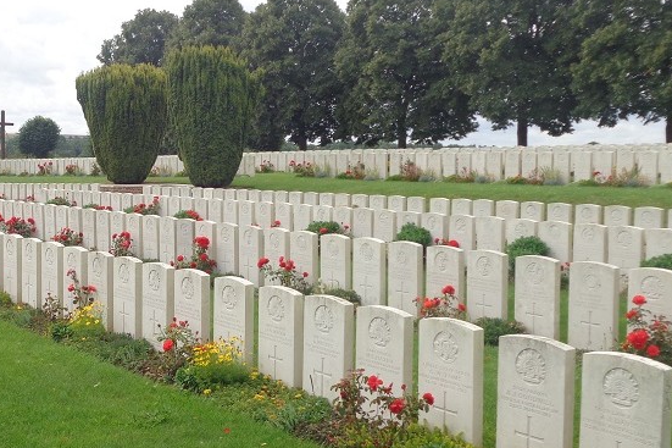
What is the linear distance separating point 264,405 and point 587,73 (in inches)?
1152

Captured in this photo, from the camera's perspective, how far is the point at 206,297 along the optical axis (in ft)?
22.1

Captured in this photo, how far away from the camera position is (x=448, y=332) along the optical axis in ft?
16.8

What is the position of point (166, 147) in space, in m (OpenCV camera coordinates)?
(-9.88, -4.49, 45.78)

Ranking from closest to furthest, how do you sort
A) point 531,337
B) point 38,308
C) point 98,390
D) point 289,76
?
point 531,337
point 98,390
point 38,308
point 289,76

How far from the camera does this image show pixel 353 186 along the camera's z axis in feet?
77.3

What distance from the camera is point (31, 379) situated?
240 inches

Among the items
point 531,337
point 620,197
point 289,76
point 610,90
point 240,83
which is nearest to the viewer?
point 531,337

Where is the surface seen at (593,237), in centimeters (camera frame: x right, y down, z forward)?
(315, 17, 1047)

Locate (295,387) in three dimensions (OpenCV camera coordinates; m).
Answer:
(-0.31, 1.23, 6.03)

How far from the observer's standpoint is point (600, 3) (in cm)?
3207

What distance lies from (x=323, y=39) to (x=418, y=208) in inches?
1143

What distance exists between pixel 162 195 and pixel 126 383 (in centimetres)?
1125

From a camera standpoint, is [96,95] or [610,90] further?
[610,90]

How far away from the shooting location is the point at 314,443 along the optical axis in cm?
509

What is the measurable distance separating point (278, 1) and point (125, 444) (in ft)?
126

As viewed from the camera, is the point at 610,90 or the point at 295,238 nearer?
the point at 295,238

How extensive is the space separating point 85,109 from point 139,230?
12496 mm

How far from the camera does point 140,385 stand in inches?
242

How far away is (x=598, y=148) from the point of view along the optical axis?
24037 mm

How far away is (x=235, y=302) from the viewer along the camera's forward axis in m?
6.57

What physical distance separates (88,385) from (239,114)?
17075mm

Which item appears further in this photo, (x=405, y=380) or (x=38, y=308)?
(x=38, y=308)
